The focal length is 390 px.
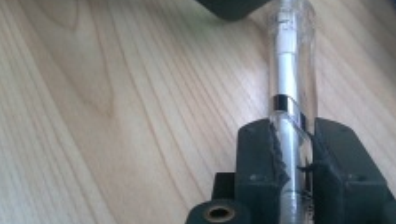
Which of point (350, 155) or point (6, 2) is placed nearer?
point (350, 155)

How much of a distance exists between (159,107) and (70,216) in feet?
0.133

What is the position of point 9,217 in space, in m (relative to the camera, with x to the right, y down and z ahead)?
(-0.052, 0.030, 0.115)

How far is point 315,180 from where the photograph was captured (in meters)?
0.084

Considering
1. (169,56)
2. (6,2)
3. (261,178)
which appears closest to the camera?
(261,178)

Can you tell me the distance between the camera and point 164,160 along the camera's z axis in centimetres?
11.7

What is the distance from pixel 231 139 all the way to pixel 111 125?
0.038 m

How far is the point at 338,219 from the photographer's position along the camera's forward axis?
0.222 ft

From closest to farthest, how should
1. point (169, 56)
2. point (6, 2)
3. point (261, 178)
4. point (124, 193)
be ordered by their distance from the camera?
1. point (261, 178)
2. point (124, 193)
3. point (169, 56)
4. point (6, 2)

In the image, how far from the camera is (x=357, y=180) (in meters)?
0.068

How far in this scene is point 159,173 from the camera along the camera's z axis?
11.5 cm

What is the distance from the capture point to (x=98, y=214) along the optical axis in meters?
0.112

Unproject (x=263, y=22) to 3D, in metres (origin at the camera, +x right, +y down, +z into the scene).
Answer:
(0.024, -0.032, 0.138)

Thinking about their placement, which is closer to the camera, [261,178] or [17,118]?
[261,178]

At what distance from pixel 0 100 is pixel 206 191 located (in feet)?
0.244

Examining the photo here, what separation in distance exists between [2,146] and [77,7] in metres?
0.057

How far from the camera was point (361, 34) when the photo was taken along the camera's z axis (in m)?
0.130

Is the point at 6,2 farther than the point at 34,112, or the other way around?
the point at 6,2

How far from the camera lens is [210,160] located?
0.377ft

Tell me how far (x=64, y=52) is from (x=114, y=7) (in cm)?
2.4

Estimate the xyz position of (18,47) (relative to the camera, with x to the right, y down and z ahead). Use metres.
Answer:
(-0.061, -0.022, 0.145)

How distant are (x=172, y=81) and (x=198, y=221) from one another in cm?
7.1

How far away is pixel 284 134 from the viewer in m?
0.092
